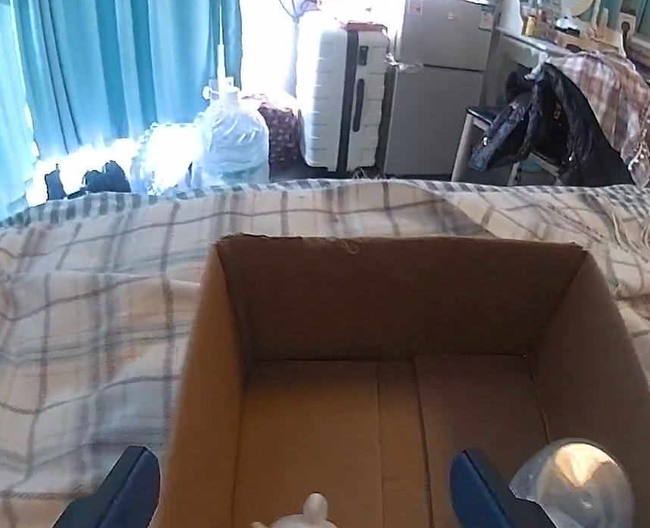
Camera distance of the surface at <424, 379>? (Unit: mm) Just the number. 304
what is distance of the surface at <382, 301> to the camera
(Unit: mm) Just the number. 273
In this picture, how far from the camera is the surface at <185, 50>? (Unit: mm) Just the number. 1878
